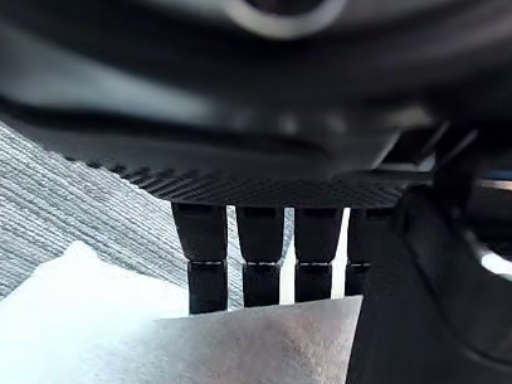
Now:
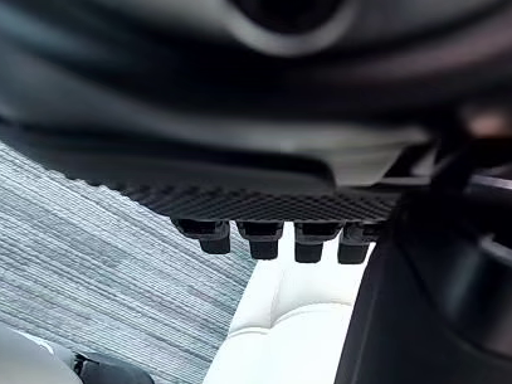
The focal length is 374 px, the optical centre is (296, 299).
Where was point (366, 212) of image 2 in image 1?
on the gripper
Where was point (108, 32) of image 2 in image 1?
on the gripper
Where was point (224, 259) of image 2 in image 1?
hidden
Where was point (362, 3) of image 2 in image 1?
on the gripper
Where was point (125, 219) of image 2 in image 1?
hidden
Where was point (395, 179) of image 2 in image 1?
on the gripper
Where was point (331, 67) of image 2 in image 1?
on the gripper
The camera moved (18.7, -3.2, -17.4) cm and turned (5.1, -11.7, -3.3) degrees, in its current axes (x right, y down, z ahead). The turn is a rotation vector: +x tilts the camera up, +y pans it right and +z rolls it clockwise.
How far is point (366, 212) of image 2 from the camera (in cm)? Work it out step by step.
In image 1: it moves with the camera, so can't triangulate
Estimated depth ≈ 6.8 cm
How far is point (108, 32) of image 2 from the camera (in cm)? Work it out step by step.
In image 1: it moves with the camera, so can't triangulate
Estimated depth ≈ 3.8 cm
